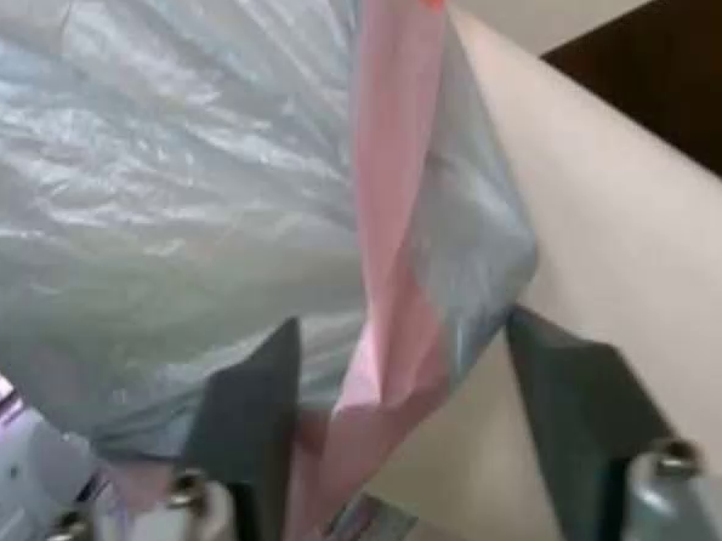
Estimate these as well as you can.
Q: At what distance from the camera does the spot at pixel column 654, row 244 appear?
a) 0.164m
b) 0.089m
A: a)
Q: At what distance from the camera does the spot at pixel column 625, row 95 appear?
a) 0.761m
b) 1.653m
c) 0.351m
A: a)
Q: At what distance from the camera does the trash can @ column 651, row 258 appear?
a) 0.072m
b) 0.108m
c) 0.248m
d) 0.164m
A: d)
Q: At what distance from the camera does the spot at pixel column 581, row 23 appear?
a) 0.708m
b) 0.427m
A: b)
